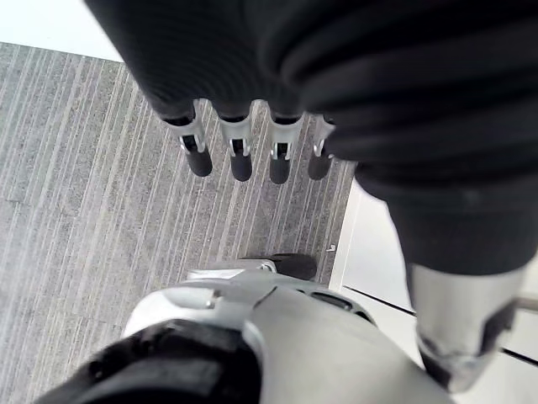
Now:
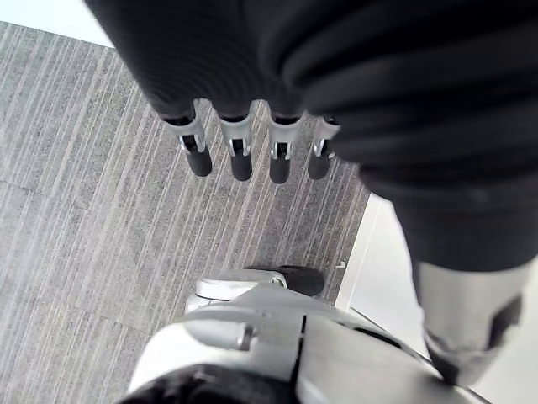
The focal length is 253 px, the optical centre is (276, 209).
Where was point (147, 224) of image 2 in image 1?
[138, 225]
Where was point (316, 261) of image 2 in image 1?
[307, 247]
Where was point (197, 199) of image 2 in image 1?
[185, 196]
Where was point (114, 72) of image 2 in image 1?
[93, 80]
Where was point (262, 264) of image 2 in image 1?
[255, 255]
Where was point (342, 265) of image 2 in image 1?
[332, 248]
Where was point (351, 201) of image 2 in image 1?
[336, 186]
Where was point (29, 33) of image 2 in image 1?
[5, 48]
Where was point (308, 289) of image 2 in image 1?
[301, 274]
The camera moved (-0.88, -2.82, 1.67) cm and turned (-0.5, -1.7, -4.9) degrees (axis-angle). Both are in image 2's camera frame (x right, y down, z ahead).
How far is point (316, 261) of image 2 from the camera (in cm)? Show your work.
In image 1: (307, 247)
Lens distortion: small
Corrected for the turn = (307, 247) rotated by (0.5, 1.7, 4.9) degrees = (311, 248)
Parallax in y = 248 - 261 = -13 px
Pixels from centre = 248 - 209 = 39 px
Depth = (focal length * move down - pixels from centre * move ahead) / parallax = (253 * (-2.82) - 39 * 1.67) / (-13) = (-713.46 - 65.13) / (-13) = -778.59 / (-13) = 59.9 cm
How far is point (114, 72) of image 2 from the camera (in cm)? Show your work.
In image 1: (93, 80)
Lens distortion: small
Corrected for the turn = (93, 80) rotated by (0.5, 1.7, 4.9) degrees = (115, 65)
Parallax in y = 65 - 72 = -7 px, too small to triangulate
Estimated depth: about 62.5 cm
